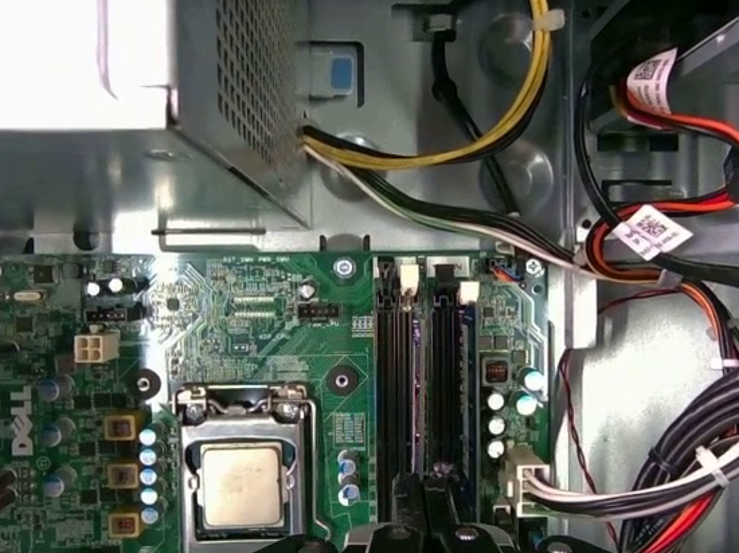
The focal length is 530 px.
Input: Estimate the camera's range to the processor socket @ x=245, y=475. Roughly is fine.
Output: Approximately 20 cm.
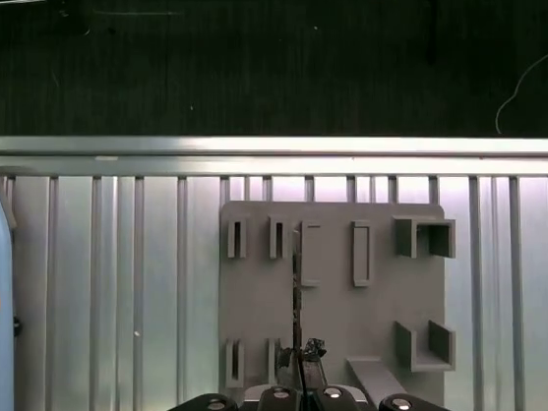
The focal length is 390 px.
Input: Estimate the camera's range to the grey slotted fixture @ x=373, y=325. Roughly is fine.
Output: Approximately 36 cm.
